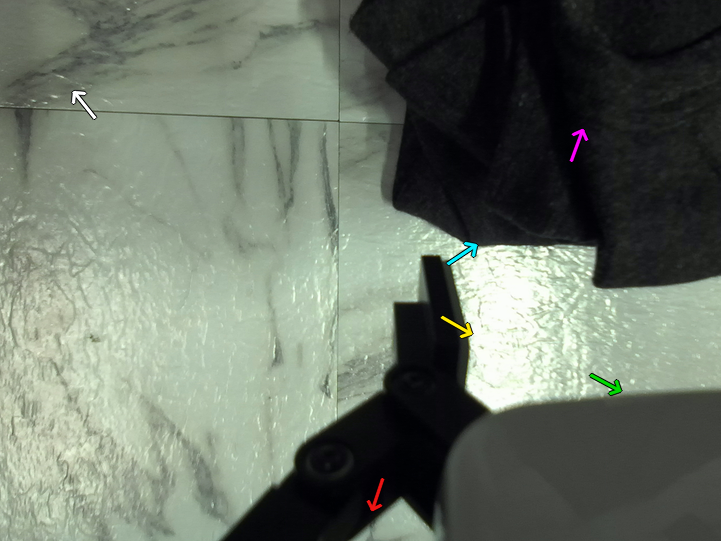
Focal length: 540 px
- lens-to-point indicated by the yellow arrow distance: 27.6 centimetres
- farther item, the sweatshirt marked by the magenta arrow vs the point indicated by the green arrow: The point indicated by the green arrow
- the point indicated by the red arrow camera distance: 10.2 centimetres
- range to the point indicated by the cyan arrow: 25.2 centimetres
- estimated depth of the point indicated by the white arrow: 22.6 centimetres
